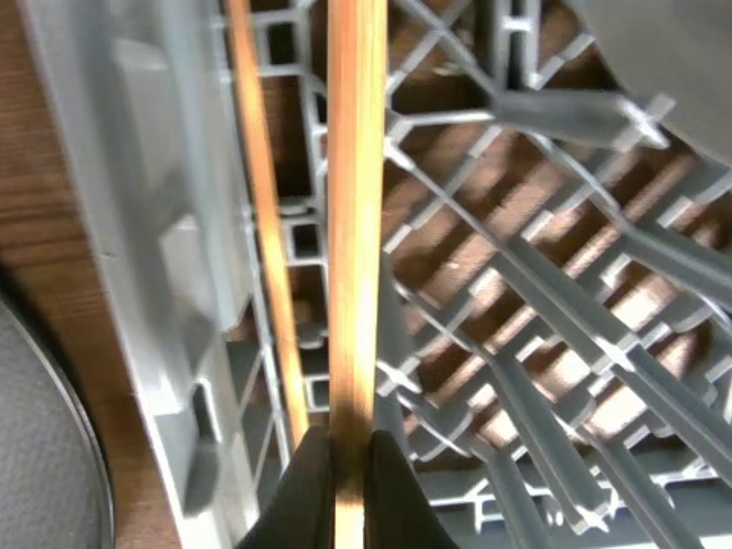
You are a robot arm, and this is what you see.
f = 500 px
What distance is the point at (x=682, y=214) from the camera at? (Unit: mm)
211 millimetres
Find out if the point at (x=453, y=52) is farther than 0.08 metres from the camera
Yes
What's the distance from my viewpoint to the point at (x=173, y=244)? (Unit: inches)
4.6 inches
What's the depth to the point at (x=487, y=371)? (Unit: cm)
21.6 centimetres
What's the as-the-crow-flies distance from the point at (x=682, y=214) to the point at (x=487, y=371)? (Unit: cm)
10.5 centimetres
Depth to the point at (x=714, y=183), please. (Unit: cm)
18.3 centimetres
